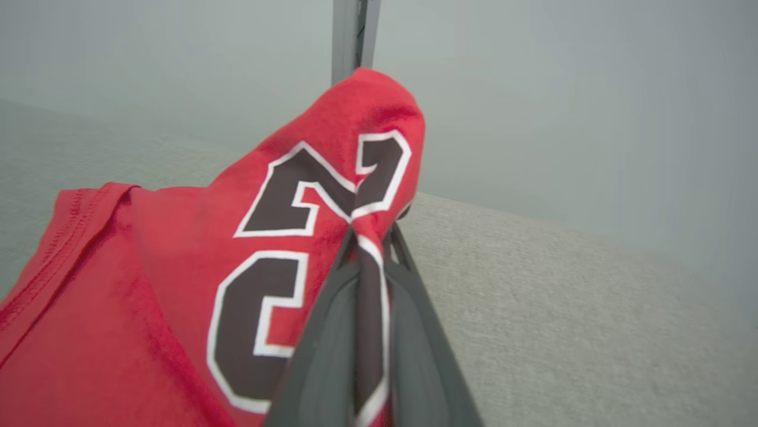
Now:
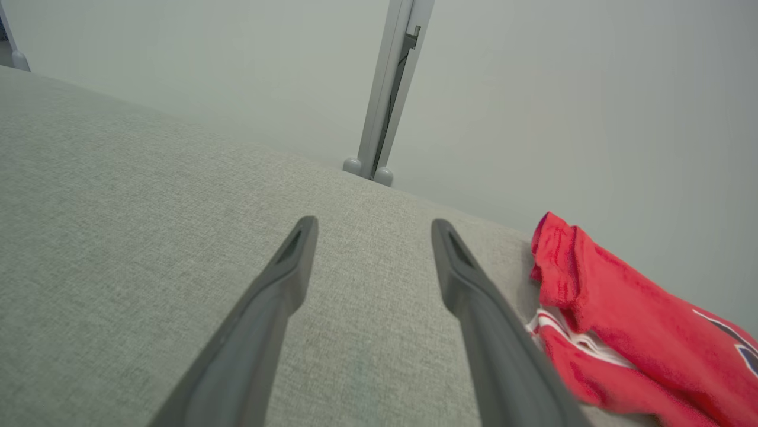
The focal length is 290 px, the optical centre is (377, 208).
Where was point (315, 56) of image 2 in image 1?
[258, 20]
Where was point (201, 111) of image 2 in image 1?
[150, 99]
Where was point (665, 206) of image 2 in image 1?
[676, 157]
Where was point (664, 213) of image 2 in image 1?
[675, 165]
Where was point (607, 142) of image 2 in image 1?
[608, 89]
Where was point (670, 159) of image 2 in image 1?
[683, 103]
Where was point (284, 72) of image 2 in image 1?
[228, 44]
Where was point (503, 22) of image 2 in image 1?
out of view
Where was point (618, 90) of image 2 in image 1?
[620, 24]
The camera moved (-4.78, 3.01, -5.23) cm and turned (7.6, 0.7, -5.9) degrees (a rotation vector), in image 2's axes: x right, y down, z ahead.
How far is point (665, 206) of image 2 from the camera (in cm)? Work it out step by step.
In image 1: (676, 157)
Lens distortion: too large to triangulate
Depth ≈ 48.8 cm
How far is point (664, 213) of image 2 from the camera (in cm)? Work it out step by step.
In image 1: (675, 165)
Lens distortion: too large to triangulate
Depth ≈ 49.4 cm
